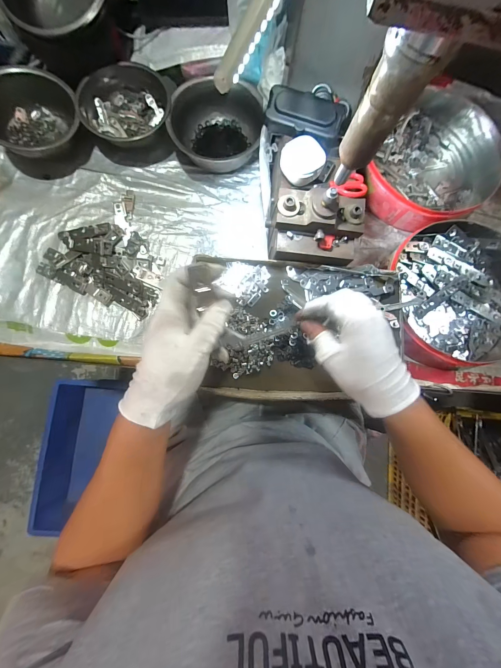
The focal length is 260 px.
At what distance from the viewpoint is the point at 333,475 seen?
0.32 metres

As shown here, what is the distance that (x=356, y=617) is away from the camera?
0.583 ft

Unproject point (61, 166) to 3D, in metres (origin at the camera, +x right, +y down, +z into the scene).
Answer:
(-0.323, -0.286, 0.450)

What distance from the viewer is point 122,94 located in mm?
460

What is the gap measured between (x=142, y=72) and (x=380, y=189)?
0.45m

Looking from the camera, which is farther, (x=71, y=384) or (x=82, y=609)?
(x=71, y=384)

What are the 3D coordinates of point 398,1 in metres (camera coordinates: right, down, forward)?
(0.066, -0.149, 0.118)

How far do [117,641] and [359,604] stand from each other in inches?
6.45

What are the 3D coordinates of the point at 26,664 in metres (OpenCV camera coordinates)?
(-0.140, 0.207, 0.165)

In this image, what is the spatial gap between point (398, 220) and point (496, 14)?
15.46 inches

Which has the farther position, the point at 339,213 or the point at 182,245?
the point at 182,245

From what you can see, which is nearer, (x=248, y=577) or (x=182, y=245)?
(x=248, y=577)

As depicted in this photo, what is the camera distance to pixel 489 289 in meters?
0.47

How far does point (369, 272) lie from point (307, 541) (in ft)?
1.10

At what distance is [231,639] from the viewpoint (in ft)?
0.55

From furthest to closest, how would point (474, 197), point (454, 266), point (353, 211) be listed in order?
point (474, 197) > point (454, 266) > point (353, 211)

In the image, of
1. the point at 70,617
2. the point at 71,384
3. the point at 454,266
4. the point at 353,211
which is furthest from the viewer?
the point at 71,384

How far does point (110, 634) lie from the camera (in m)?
0.17

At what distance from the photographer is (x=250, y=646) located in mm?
165

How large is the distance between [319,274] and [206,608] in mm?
371

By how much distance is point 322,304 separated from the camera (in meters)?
0.27

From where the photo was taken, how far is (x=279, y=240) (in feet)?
1.19

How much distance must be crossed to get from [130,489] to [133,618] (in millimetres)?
93
